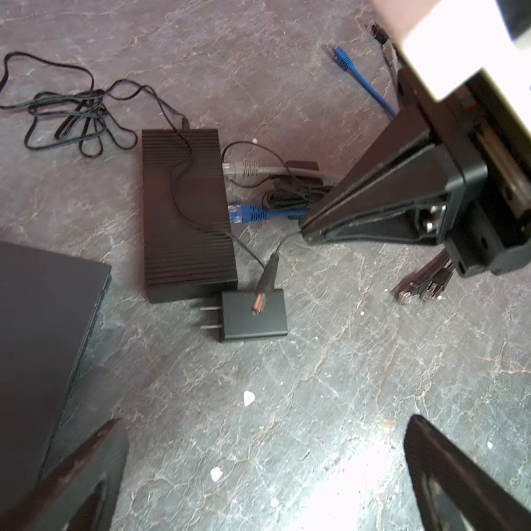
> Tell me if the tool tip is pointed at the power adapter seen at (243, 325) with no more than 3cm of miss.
no
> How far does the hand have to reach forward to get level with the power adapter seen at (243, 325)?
About 0.114m along the axis.
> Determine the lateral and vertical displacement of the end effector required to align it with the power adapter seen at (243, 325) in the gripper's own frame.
You'd move 0.014m to the left and 0.047m down.
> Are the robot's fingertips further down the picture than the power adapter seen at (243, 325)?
Yes.
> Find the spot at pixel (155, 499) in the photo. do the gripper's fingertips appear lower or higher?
In the photo, the gripper's fingertips appear higher than the spot at pixel (155, 499).
